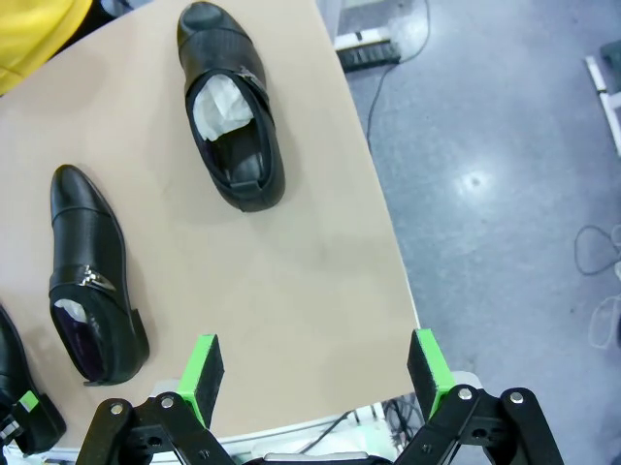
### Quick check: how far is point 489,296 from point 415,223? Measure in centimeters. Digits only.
43.3

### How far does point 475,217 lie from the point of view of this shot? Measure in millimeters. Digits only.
1261

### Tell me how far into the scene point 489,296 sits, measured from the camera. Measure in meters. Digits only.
1.274

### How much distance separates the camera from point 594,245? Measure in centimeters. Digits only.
124.9

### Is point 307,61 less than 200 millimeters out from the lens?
No

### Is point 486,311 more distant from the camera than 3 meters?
No

